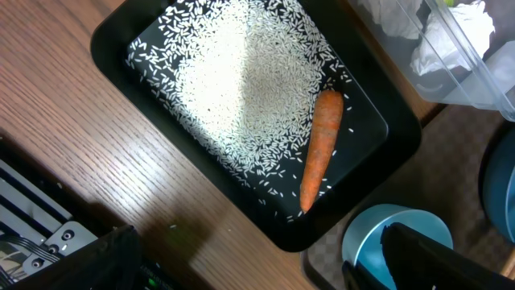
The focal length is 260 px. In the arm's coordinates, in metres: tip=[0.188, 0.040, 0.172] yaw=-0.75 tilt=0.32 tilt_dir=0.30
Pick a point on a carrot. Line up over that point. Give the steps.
Carrot: at (330, 101)
Where the gripper would land: (229, 147)
Offset right in the image ≈ 0.095 m
Offset up in the image ≈ 0.048 m
Image right, in the arm's axes = (cos(yaw), sin(yaw)) = (cos(-0.75), sin(-0.75)) = (0.732, -0.682)
Image up, in the arm's axes = (-sin(yaw), cos(yaw)) = (0.682, 0.732)
Move = offset right · image right + offset up · image up = 0.095 · (0.732, -0.682) + 0.048 · (0.682, 0.732) = (0.102, -0.030) m
Goal = tip + move = (0.188, 0.040) + (0.102, -0.030) = (0.290, 0.010) m
Distance to move = √(0.102² + (-0.030)²) = 0.106 m
Lined up before moving (within 0.02 m)? 0.106 ≥ 0.02, so no
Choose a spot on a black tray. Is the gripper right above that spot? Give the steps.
Black tray: at (383, 142)
Where the gripper would land: (229, 147)
Offset right in the image ≈ 0.173 m
Offset up in the image ≈ 0.002 m
Image right, in the arm's axes = (cos(yaw), sin(yaw)) = (cos(-0.75), sin(-0.75)) = (0.732, -0.682)
Image up, in the arm's axes = (-sin(yaw), cos(yaw)) = (0.682, 0.732)
Move = offset right · image right + offset up · image up = 0.173 · (0.732, -0.682) + 0.002 · (0.682, 0.732) = (0.128, -0.117) m
Goal = tip + move = (0.188, 0.040) + (0.128, -0.117) = (0.316, -0.077) m
Distance to move = √(0.128² + (-0.117)²) = 0.173 m
Lined up (within 0.02 m)? 0.173 ≥ 0.02, so no
